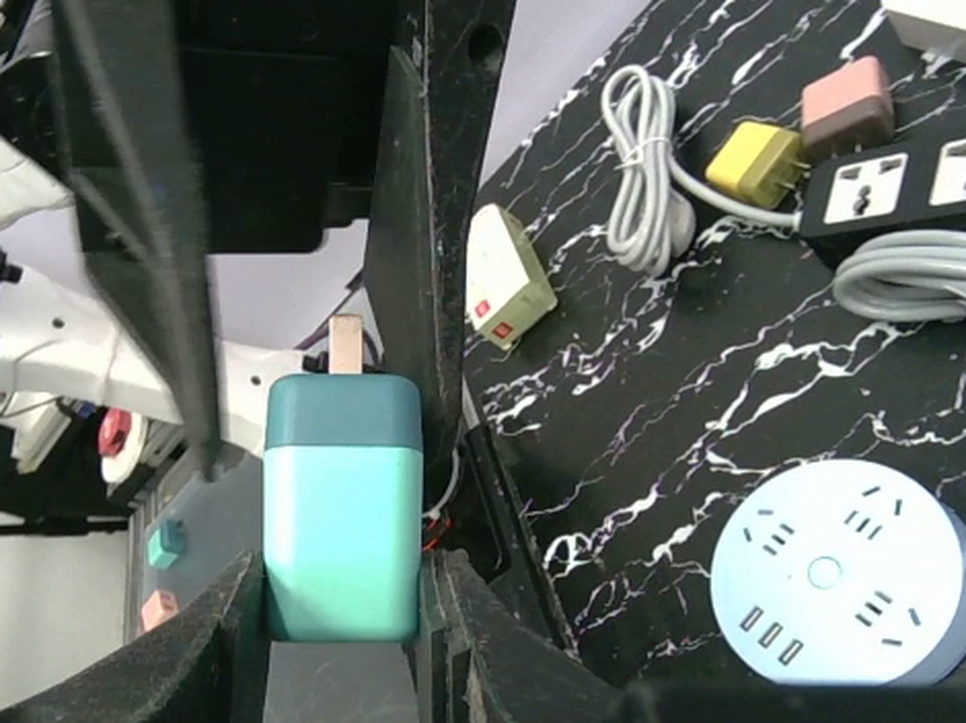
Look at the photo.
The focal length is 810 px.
Suppose the yellow plug gets nudged to the right in the picture; would it end up more centred? Answer in JSON.
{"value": "no"}
Which half of the photo should I crop off to keep the yellow plug, right or left? Answer in JSON.
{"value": "left"}
